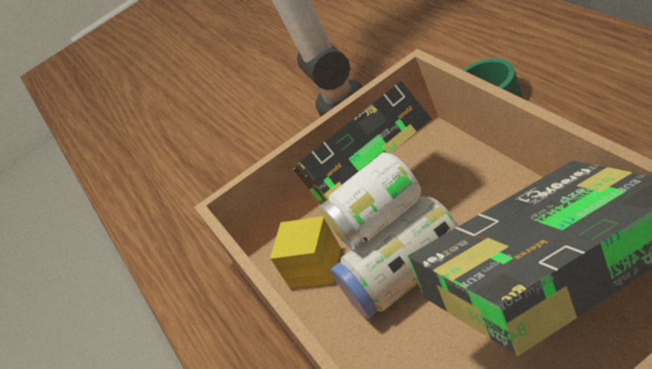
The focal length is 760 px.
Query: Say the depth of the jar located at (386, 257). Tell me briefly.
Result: The camera is 903 millimetres from the jar located at (386, 257).
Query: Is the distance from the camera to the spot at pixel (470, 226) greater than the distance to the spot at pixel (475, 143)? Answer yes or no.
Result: no
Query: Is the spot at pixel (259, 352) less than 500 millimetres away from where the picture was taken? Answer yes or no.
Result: no
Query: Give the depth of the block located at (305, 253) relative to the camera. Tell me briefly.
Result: That's 980 millimetres.
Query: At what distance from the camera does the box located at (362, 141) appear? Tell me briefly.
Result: It's 954 millimetres away.
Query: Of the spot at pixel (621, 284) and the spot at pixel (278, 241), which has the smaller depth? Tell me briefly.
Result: The spot at pixel (621, 284).
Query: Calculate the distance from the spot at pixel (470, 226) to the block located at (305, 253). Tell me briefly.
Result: Looks like 254 millimetres.
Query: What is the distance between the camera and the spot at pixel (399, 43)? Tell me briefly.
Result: The camera is 1397 millimetres from the spot at pixel (399, 43).
